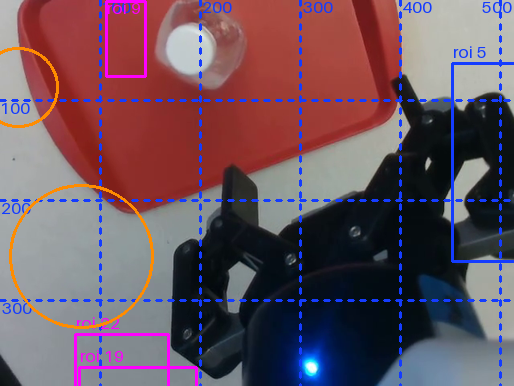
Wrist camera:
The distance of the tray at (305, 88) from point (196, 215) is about 20.3 cm.
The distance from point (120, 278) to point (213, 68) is 38.5 cm.
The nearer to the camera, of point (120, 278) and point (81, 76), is point (81, 76).
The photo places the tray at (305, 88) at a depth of 55.1 cm.
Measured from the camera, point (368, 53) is 53.5 cm away.
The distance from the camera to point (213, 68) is 34.4 cm.
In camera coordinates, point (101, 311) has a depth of 66.0 cm.
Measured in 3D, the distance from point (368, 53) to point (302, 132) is 11.1 cm.
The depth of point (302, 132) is 56.9 cm.
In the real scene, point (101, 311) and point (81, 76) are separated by 30.8 cm, point to point.
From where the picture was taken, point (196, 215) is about 60.9 cm away.
